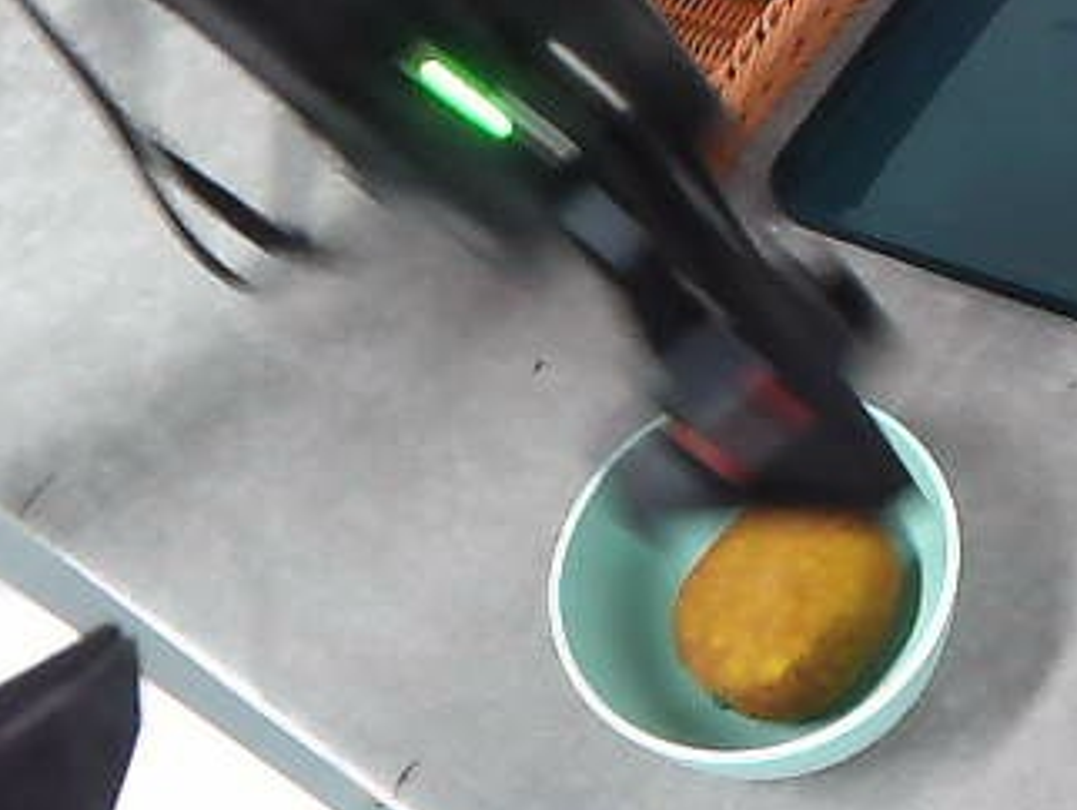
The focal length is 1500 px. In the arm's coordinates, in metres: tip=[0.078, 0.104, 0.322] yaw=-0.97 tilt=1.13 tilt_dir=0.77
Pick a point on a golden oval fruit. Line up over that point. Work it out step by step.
Golden oval fruit: at (784, 617)
Where the gripper would land: below the image
Error right in the image ≈ -0.058 m
Error up in the image ≈ 0.159 m
Image right, in the arm's axes = (cos(yaw), sin(yaw)) = (cos(-0.97), sin(-0.97)) = (0.565, -0.825)
Image up, in the arm's axes = (-sin(yaw), cos(yaw)) = (0.825, 0.565)
Move = error right × image right + error up × image up = -0.058 × (0.565, -0.825) + 0.159 × (0.825, 0.565) = (0.098, 0.138) m
New position = tip + move = (0.078, 0.104) + (0.098, 0.138) = (0.176, 0.242) m
Distance to move = √(0.098² + 0.138²) = 0.169 m
Lined up before moving (within 0.02 m)? 0.169 ≥ 0.02, so no
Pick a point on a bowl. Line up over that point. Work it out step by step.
Bowl: at (603, 651)
Where the gripper would land: below the image
Error right in the image ≈ -0.112 m
Error up in the image ≈ 0.157 m
Image right, in the arm's axes = (cos(yaw), sin(yaw)) = (cos(-0.97), sin(-0.97)) = (0.565, -0.825)
Image up, in the arm's axes = (-sin(yaw), cos(yaw)) = (0.825, 0.565)
Move = error right × image right + error up × image up = -0.112 × (0.565, -0.825) + 0.157 × (0.825, 0.565) = (0.066, 0.181) m
New position = tip + move = (0.078, 0.104) + (0.066, 0.181) = (0.144, 0.285) m
Distance to move = √(0.066² + 0.181²) = 0.193 m
Lined up before moving (within 0.02 m)? 0.193 ≥ 0.02, so no
